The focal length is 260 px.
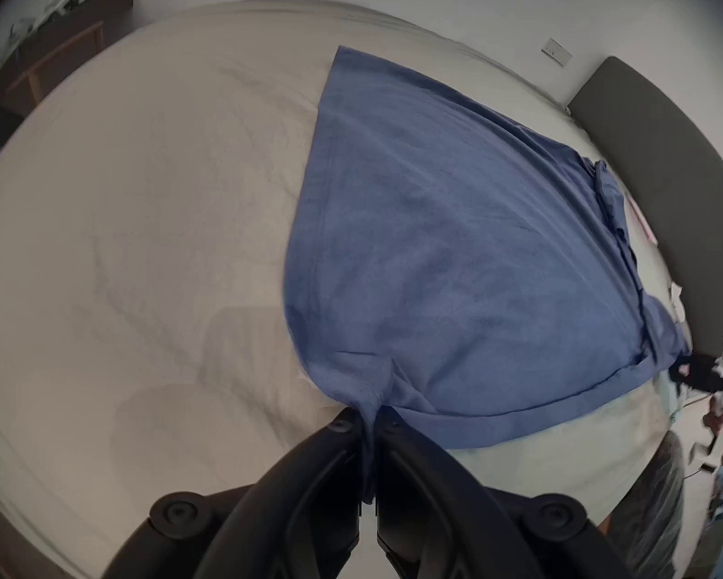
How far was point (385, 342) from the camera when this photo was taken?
14.2 centimetres

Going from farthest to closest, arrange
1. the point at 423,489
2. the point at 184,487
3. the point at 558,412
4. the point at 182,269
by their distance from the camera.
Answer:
the point at 558,412
the point at 182,269
the point at 184,487
the point at 423,489

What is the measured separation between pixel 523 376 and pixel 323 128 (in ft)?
0.874

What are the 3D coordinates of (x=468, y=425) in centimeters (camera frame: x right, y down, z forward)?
(6.7, 8.5, 14.0)

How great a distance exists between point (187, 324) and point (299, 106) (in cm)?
22.8

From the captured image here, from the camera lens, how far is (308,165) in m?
0.184

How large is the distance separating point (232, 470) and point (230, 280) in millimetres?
105

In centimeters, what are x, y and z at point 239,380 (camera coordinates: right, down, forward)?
(-6.4, 4.7, 12.1)

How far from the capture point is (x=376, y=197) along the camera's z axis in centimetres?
18.2

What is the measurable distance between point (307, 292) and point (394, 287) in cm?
5.2

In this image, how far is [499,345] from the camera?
6.39 inches

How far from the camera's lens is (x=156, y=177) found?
0.494 ft

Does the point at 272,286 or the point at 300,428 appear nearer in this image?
the point at 300,428

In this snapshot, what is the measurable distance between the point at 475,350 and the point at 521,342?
48 millimetres

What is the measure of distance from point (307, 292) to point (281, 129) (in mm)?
159

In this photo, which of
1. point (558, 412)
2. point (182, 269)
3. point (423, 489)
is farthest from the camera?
point (558, 412)

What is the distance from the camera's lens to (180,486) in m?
0.089

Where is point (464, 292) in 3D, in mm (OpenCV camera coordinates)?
(71, 2, 170)

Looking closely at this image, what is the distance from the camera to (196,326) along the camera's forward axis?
0.409 feet

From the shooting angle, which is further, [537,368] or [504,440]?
[537,368]

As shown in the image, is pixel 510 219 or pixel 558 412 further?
pixel 510 219

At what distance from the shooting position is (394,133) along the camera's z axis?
228 millimetres

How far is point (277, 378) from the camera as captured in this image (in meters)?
0.127
